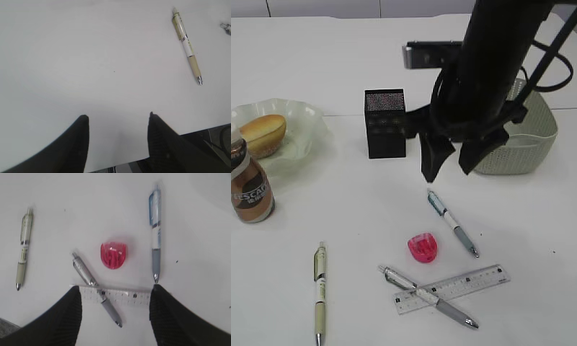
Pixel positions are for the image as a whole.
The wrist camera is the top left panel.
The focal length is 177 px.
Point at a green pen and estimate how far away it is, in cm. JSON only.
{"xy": [187, 44], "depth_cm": 32.1}
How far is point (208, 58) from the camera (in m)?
0.332
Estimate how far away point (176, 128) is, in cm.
31.5
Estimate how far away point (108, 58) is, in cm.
31.5
